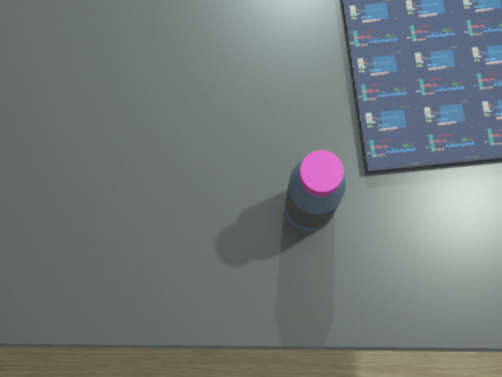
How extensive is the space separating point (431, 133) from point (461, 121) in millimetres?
28

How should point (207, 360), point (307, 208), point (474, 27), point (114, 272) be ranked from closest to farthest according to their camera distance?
point (307, 208) < point (114, 272) < point (474, 27) < point (207, 360)

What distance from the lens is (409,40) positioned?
26.03 inches

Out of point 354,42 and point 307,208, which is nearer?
point 307,208

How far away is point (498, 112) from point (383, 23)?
0.125 meters

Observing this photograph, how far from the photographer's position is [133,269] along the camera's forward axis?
2.047 feet

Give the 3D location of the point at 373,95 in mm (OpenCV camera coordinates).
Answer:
(105, -79, 648)

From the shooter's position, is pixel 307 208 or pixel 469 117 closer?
pixel 307 208

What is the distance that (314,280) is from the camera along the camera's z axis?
0.622m

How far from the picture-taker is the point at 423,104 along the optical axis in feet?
2.122

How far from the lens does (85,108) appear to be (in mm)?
659

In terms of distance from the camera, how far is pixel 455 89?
0.650m

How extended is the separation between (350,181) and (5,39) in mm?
328

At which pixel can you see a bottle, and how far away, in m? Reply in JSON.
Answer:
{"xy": [314, 191], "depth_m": 0.528}

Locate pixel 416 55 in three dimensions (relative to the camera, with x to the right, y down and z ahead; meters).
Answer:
(0.144, -0.115, 0.658)

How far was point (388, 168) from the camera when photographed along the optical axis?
2.111 feet

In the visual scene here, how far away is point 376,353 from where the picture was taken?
126.0 cm

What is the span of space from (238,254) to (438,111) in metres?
0.209
